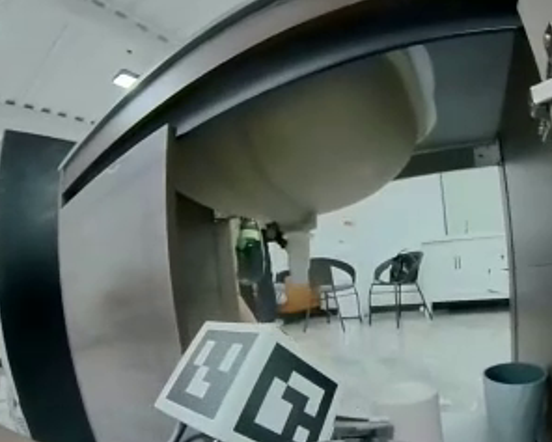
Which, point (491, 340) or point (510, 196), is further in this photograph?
point (491, 340)

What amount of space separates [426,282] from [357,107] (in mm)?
2489

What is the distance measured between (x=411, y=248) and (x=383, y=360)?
1.92 meters

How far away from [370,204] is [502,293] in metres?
1.82

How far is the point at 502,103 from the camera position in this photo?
0.36 metres

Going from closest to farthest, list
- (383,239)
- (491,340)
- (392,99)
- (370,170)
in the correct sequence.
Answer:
1. (392,99)
2. (370,170)
3. (491,340)
4. (383,239)

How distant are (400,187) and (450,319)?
168.1 cm

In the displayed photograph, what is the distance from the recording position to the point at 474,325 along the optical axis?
166.2 cm

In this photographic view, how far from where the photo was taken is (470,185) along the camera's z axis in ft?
9.01

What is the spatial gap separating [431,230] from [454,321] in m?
1.23

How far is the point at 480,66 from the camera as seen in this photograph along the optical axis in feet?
1.00

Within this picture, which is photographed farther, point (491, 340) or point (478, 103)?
point (491, 340)

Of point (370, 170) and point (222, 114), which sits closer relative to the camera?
point (222, 114)

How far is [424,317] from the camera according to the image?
89.17 inches

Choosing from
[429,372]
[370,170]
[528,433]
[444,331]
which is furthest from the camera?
[444,331]

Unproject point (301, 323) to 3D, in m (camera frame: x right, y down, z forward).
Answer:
(0.233, 1.087, 2.922)

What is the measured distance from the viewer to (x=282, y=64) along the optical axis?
0.26 metres

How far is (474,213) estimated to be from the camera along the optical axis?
2.67 metres

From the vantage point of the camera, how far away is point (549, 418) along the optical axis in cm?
16.1

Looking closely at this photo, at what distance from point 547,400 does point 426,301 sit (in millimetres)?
2480

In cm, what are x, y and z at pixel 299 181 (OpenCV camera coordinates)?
(3.3, -5.8, 43.1)

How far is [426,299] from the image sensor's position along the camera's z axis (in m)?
2.33

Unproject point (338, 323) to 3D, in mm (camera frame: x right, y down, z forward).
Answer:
(596, 1027, 2684)
